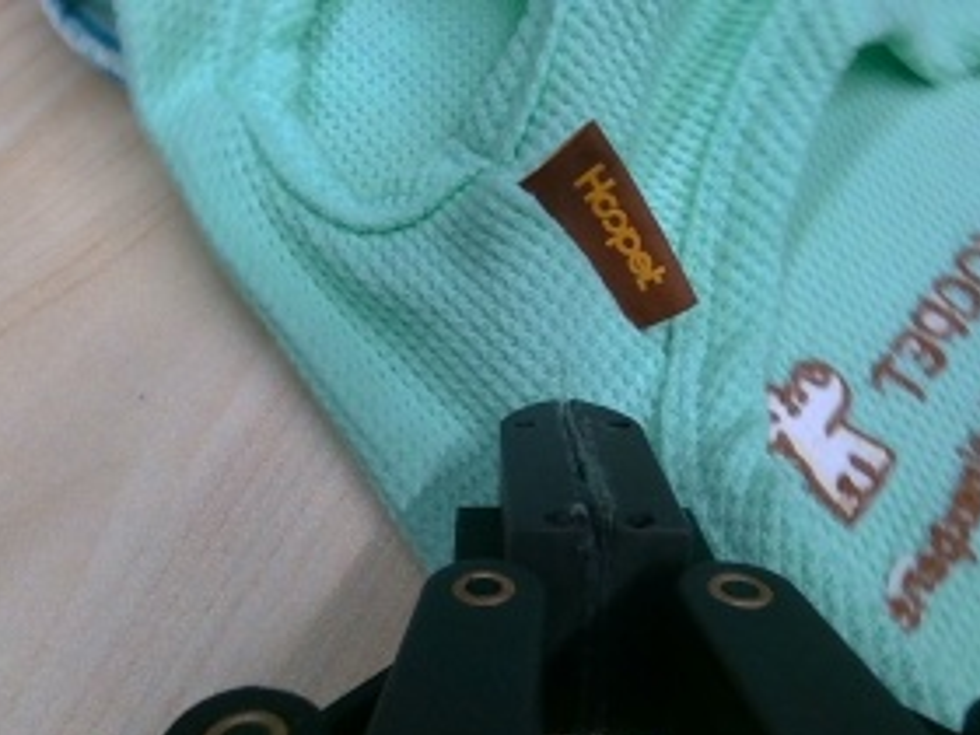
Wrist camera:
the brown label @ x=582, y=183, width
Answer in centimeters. 1.0 cm
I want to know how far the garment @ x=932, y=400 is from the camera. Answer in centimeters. It's 10.5 cm away.
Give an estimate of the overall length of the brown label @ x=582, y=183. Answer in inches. 1.0 in or so.
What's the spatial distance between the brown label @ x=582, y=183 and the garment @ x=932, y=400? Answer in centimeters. They're about 5.7 cm apart.
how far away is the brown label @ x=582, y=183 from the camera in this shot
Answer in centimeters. It's 10.1 cm away.
